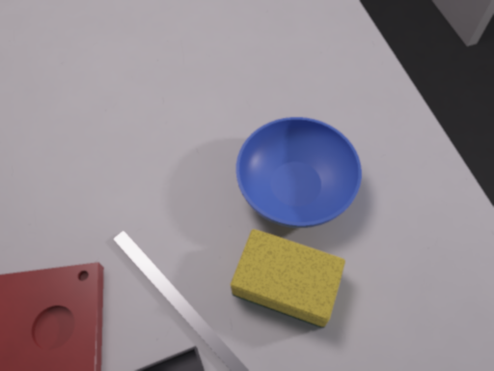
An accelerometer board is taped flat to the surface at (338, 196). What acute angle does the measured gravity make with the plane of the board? 54 degrees
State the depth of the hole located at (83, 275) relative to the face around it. 0.3 in
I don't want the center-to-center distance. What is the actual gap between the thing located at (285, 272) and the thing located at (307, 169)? 0.5 in
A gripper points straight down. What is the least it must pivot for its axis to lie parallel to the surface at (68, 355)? 90 degrees
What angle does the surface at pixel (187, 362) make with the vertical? 90 degrees
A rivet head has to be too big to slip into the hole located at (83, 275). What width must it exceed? 0.4 in
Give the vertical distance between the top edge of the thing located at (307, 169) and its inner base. 1.4 in
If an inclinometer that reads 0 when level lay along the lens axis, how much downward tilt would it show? 62 degrees
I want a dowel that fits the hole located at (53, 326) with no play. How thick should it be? 1.6 in
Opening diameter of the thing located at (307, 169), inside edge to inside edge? 4.9 in
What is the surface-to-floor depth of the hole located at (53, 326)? 0.3 in
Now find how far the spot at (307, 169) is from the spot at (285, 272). 5.4 in
